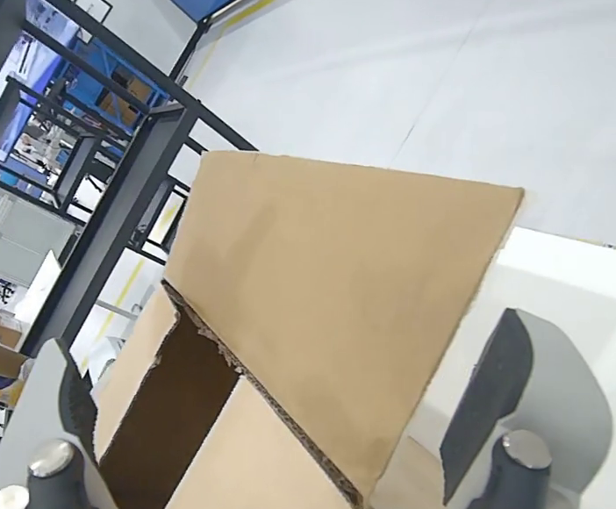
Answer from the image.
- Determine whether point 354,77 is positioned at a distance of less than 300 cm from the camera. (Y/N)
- Y
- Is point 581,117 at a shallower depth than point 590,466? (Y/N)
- N
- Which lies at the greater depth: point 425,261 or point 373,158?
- Point 373,158
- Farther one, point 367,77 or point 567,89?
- Point 367,77
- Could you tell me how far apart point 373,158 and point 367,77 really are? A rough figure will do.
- Approx. 52 cm
